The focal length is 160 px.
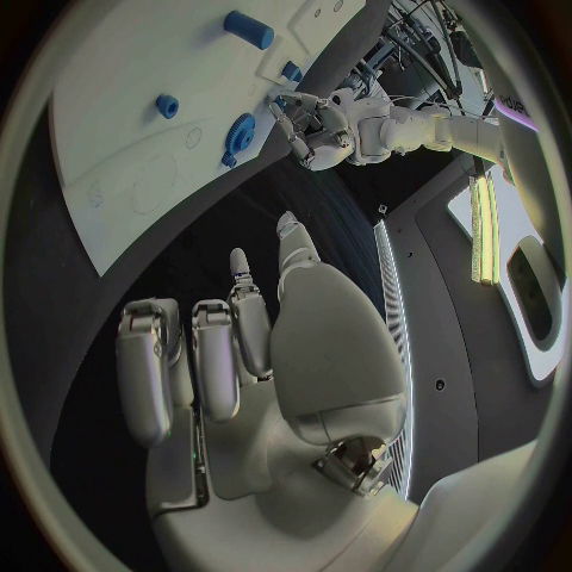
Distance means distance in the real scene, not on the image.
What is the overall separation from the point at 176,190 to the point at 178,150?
5.6 centimetres

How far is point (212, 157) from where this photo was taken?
20.7cm

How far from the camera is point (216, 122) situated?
157 millimetres

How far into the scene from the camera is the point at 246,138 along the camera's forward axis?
21.9 centimetres

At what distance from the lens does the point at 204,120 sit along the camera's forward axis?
0.138 metres

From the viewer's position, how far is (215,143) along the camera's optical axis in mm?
188

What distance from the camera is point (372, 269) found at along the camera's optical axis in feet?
6.208

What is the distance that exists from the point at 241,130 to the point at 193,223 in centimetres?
19.1

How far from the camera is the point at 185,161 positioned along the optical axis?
0.159 meters

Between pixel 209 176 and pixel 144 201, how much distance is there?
129 mm

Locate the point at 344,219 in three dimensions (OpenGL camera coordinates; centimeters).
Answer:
(71.3, 59.9, -170.1)

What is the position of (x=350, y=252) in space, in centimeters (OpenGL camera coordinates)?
(69.1, 27.0, -152.7)

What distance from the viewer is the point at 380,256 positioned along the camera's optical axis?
234.5cm

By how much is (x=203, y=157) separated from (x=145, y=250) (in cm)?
15.5

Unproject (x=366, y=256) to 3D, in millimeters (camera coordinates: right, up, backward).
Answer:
(1059, 289, -1859)

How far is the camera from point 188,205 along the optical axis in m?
0.267
